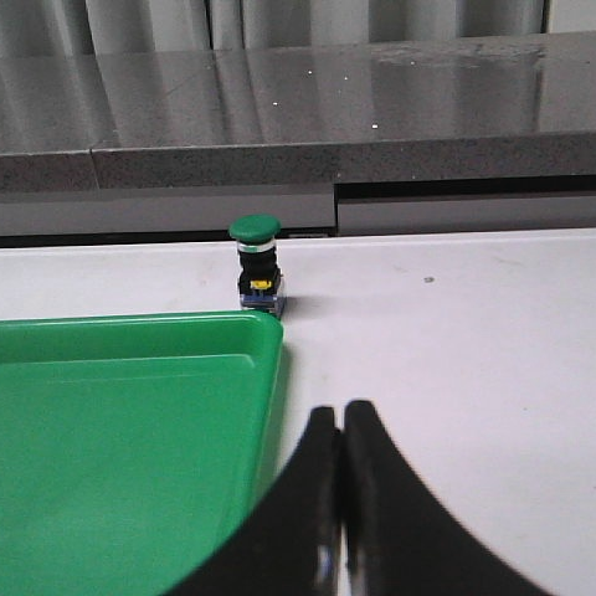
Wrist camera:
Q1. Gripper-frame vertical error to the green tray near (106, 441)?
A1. 0.15 meters down.

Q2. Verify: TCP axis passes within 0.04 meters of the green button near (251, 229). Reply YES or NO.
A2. NO.

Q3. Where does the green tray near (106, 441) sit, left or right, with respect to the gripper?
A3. Left.

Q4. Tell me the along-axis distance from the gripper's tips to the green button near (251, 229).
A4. 0.34 meters.

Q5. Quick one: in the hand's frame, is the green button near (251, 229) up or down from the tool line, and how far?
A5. 0.05 meters down.

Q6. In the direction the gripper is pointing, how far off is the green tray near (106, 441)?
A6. 0.21 meters.

